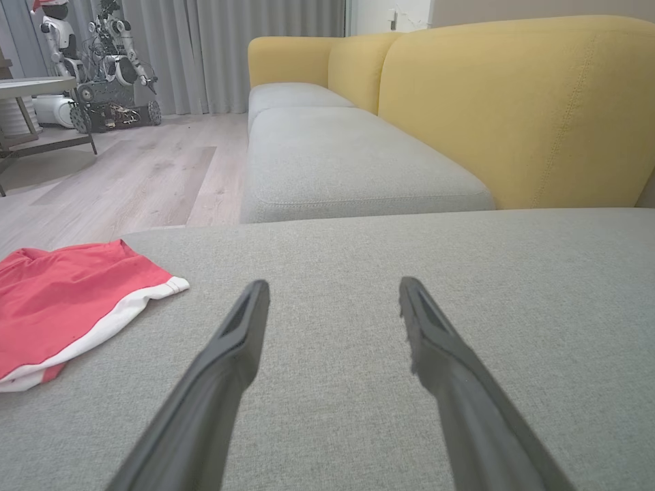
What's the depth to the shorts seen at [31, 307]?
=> 31.3 centimetres
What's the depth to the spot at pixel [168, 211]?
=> 141.4 centimetres
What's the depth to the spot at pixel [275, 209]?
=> 66.6 centimetres
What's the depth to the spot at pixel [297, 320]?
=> 30.6 centimetres
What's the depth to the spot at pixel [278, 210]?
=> 66.5 centimetres
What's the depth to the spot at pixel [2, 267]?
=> 34.8 centimetres
